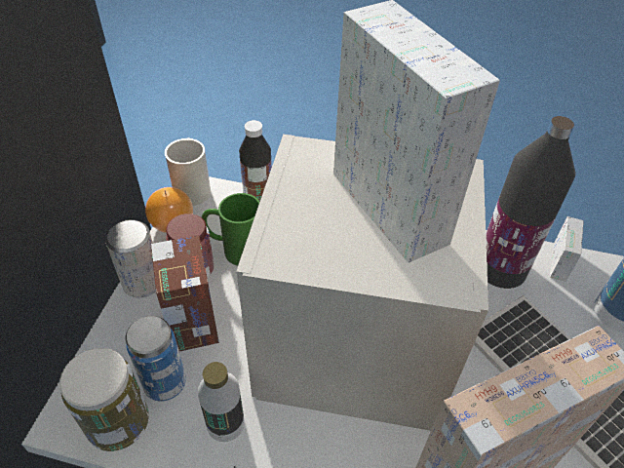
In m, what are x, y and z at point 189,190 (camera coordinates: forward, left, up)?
(1.057, 0.226, 0.080)

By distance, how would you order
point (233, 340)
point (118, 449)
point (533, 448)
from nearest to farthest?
point (533, 448)
point (118, 449)
point (233, 340)

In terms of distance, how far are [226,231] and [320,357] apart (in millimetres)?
313

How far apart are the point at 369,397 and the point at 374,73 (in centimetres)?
42.6

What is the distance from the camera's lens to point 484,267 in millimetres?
625

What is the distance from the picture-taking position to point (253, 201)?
0.956m

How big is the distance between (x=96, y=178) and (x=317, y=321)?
0.609 metres

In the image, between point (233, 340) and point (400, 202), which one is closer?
point (400, 202)

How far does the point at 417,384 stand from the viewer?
71.4 centimetres

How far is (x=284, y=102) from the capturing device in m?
2.740

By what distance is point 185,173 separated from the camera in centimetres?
102.5

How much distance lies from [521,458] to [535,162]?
0.401 meters

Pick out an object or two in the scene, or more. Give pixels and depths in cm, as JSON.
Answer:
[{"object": "bottle", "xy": [254, 160], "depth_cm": 99.2}]

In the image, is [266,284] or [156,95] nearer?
[266,284]

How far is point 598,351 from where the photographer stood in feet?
1.859

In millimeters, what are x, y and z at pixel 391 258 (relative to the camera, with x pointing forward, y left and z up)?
(631, -87, -27)

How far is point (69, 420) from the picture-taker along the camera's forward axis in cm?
79.9

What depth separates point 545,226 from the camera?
862mm
